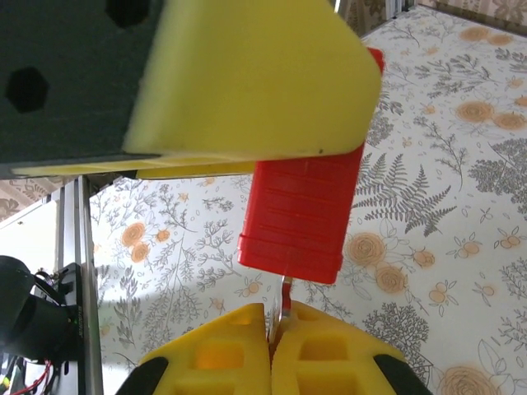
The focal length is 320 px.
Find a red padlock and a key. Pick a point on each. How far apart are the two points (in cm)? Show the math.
Red padlock: pixel (300, 206), depth ≈ 6.1 cm
Key: pixel (285, 296), depth ≈ 7.8 cm
Offset across the image ≈ 2.3 cm
Depth offset = 7.8 - 6.1 = 1.7 cm
Distance = sqrt(offset across the image^2 + depth offset^2) = sqrt(2.3^2 + 1.7^2) = 2.9 cm
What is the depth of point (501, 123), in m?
0.385
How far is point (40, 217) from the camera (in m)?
0.580
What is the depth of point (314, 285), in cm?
33.8
